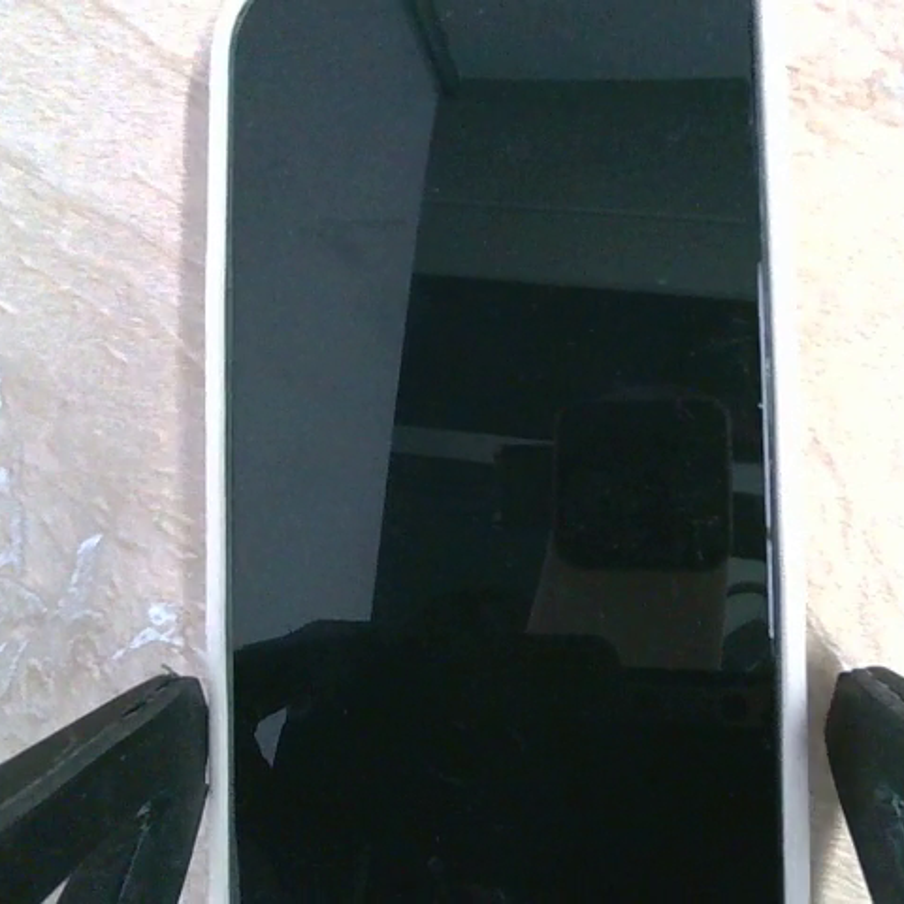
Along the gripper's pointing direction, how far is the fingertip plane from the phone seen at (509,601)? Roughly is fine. 7 mm.
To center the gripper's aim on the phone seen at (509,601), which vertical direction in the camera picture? Up.
